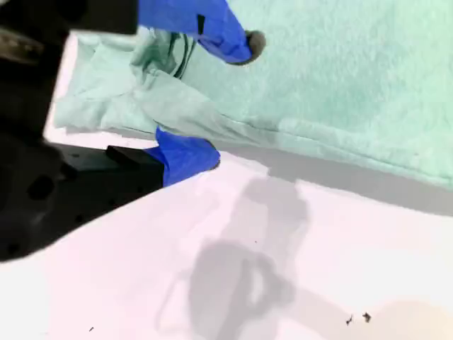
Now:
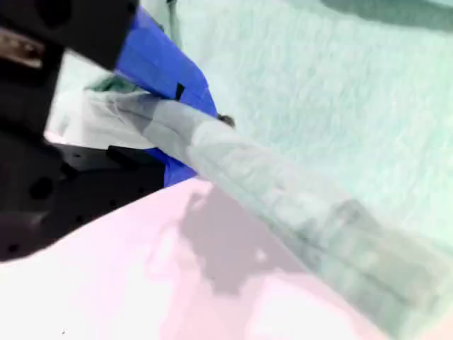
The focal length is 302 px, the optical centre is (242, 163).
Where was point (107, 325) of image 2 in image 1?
[137, 328]
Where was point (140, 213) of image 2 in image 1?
[172, 210]
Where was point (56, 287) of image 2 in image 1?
[79, 297]
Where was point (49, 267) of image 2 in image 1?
[72, 277]
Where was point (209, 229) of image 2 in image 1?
[243, 215]
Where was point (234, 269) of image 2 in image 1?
[272, 250]
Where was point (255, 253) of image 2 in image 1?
[292, 231]
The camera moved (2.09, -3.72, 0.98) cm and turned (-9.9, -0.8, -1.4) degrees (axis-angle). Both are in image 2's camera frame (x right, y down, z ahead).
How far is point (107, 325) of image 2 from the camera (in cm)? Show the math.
Same point in image 1: (137, 328)
Lens distortion: too large to triangulate
Estimated depth ≈ 19.4 cm
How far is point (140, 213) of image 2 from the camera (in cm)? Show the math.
Same point in image 1: (172, 210)
Lens distortion: small
Corrected for the turn = (172, 210) rotated by (9.9, 0.8, 1.4) degrees = (177, 156)
Shift in y = 156 − 213 = -57 px
Pixels from centre = 156 − 163 = -7 px
Depth = (focal length × move down − pixels from centre × move ahead) / shift = (302 × (-3.72) − (-7) × 0.98) / (-57) = (-1123.44 − (-6.86)) / (-57) = -1116.58 / (-57) = 19.6 cm
